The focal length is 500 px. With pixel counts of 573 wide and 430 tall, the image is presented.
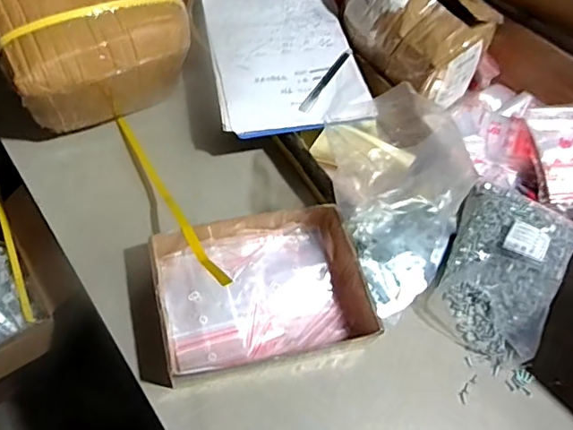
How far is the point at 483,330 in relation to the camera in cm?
69.2

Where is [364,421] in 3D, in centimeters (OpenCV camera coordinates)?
(8.4, 23.9, 62.2)

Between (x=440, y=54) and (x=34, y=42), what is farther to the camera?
(x=440, y=54)

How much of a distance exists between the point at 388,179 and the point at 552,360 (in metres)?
0.298

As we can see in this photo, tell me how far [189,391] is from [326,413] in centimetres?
16.3

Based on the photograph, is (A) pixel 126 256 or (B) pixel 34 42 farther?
(A) pixel 126 256

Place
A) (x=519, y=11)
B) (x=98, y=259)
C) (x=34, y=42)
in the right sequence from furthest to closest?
1. (x=519, y=11)
2. (x=98, y=259)
3. (x=34, y=42)

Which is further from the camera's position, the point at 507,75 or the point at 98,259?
the point at 507,75

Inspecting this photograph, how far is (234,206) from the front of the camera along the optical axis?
0.752 m

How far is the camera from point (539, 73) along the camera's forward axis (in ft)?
2.761

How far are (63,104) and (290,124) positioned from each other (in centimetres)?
30.9

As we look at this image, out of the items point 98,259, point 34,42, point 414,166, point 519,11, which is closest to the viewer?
point 34,42

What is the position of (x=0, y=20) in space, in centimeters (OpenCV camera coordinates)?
(-35.8, -24.4, 56.6)

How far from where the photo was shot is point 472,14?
73.4cm

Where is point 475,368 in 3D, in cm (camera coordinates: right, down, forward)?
(22.3, 18.6, 67.2)

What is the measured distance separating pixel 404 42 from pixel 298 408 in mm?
506

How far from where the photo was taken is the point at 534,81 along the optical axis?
852 millimetres

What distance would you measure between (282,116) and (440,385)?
0.394m

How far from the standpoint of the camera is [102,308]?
2.056 ft

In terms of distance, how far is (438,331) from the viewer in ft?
2.242

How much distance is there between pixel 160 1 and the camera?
0.635m

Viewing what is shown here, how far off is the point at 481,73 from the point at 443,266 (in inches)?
12.71

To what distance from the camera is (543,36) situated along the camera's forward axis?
2.656 feet
